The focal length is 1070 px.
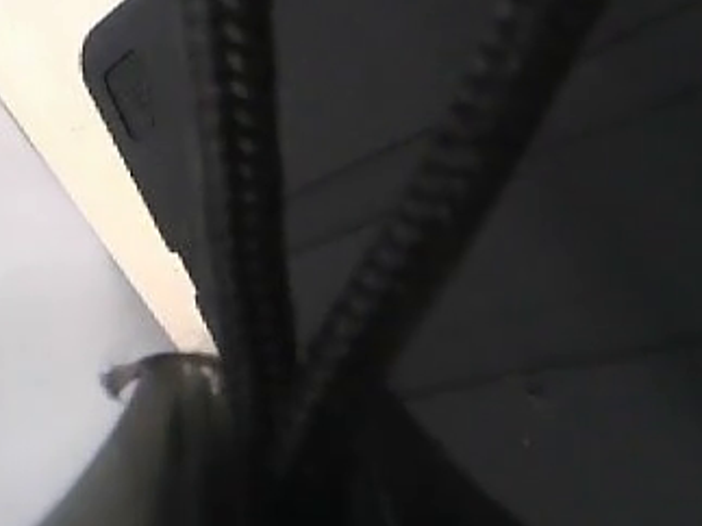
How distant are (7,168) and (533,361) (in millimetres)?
307

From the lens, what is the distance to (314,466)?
10.1 centimetres

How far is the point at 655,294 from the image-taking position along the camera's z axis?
17.7 centimetres

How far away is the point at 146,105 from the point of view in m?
0.249

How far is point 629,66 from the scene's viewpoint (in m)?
0.163

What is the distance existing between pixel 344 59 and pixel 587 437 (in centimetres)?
8.2

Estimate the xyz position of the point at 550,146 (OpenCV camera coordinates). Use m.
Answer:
(0.033, -0.019, 0.179)

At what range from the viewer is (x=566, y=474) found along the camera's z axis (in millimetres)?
207

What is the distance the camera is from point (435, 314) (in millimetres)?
212

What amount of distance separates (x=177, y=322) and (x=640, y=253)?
27.6cm

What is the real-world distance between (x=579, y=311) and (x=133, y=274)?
277 mm

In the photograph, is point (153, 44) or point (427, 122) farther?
point (153, 44)

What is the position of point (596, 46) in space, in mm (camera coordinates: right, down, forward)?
(37, -33, 166)

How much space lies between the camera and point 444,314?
211 millimetres

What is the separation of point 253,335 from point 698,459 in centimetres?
10.6

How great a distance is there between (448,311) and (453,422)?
0.084ft

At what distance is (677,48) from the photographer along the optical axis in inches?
6.21

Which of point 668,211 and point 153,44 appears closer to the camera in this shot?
point 668,211

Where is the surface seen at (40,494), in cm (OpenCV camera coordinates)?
(-11.1, 8.3, 38.0)

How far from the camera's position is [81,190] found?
43.8 centimetres
